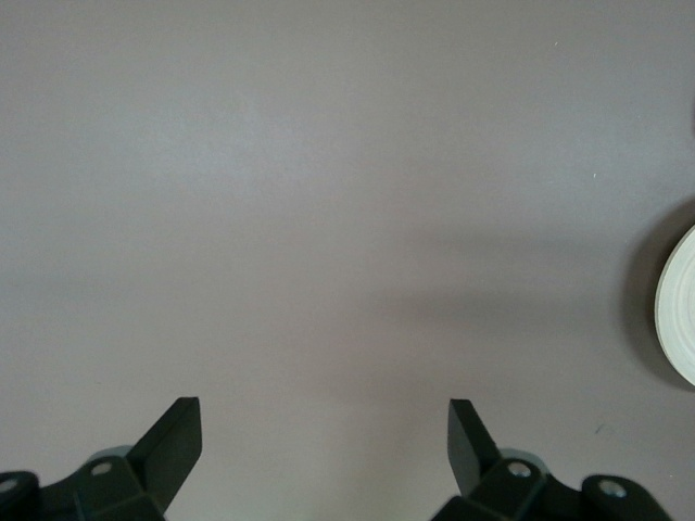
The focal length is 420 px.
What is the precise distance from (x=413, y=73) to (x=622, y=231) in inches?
14.27

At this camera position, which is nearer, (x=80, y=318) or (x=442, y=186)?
(x=442, y=186)

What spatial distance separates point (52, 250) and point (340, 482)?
555 millimetres

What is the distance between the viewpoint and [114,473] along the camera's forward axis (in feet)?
0.34

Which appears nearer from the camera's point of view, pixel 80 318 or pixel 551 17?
pixel 551 17

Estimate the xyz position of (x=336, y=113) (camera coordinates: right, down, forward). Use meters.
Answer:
(-0.020, -0.203, 0.562)

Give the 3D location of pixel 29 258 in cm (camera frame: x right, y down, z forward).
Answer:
(-46.7, -0.9, 60.7)

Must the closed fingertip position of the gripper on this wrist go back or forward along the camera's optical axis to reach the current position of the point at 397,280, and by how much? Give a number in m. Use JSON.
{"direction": "forward", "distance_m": 0.435}

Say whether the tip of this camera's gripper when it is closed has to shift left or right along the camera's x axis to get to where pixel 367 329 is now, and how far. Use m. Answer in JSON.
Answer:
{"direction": "right", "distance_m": 0.034}

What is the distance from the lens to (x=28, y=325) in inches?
24.58

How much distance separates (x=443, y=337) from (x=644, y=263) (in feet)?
0.99

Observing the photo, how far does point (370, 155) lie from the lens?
0.57 meters

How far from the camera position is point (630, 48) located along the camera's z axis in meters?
0.54

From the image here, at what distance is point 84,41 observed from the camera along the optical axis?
0.55m

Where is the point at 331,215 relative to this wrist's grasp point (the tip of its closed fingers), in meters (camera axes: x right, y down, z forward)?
(-0.016, -0.131, 0.420)

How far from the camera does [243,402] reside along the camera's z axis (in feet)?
2.09

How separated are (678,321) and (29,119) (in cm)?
94.6

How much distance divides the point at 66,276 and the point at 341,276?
0.40m

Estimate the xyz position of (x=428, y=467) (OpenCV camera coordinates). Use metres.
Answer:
(0.120, 0.314, 0.651)

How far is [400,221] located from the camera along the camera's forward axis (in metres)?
0.58

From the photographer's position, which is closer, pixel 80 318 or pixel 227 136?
pixel 227 136

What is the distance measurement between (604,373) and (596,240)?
201 mm

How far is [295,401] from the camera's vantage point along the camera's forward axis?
636mm

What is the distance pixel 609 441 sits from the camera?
0.64 meters

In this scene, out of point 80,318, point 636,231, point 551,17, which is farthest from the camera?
point 80,318

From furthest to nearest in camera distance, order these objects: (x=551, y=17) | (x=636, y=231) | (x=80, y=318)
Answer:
(x=80, y=318) → (x=636, y=231) → (x=551, y=17)

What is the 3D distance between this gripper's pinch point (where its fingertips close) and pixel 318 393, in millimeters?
488
